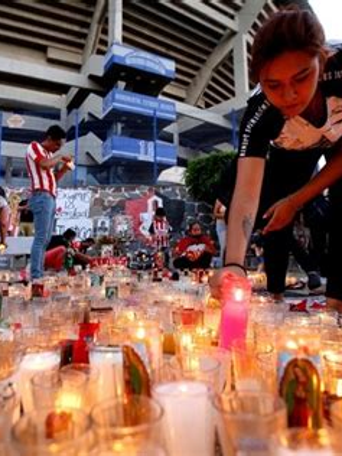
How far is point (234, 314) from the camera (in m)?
1.35
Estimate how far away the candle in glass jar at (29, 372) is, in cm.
111.9
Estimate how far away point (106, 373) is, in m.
1.04
